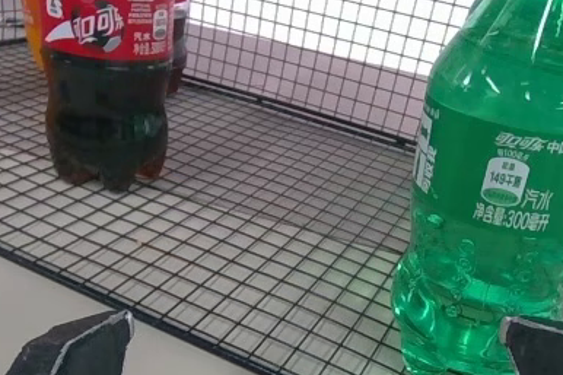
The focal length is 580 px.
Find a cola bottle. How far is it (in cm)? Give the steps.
Position in the image: (108, 57)
Edge pixels: (45, 54), (169, 54)
Size in the image = 169 − 45 = 124 px
True size ≈ 5.9 cm
Distance from the camera = focal length × true size / size in the image = 580 × 5.9 / 124 = 27.6 cm
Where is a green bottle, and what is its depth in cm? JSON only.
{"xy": [528, 165], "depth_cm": 15.9}
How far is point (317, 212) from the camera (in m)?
0.306
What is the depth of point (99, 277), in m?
0.231
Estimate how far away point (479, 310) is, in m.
0.188
